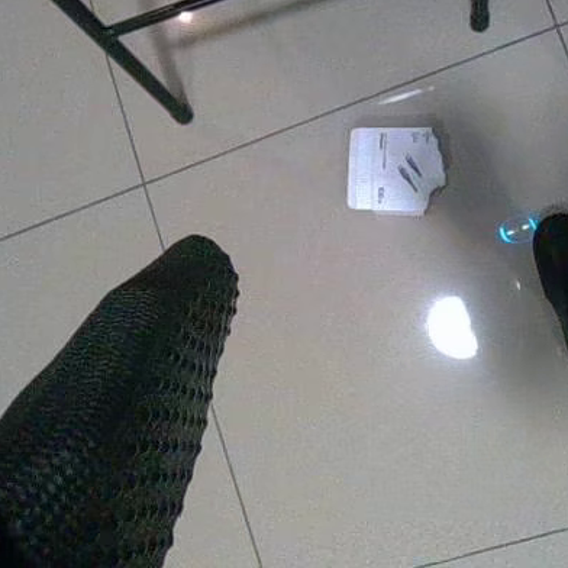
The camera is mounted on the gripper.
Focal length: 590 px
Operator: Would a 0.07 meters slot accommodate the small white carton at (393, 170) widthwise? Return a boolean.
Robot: False
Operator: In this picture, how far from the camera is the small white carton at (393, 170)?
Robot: 68 centimeters.
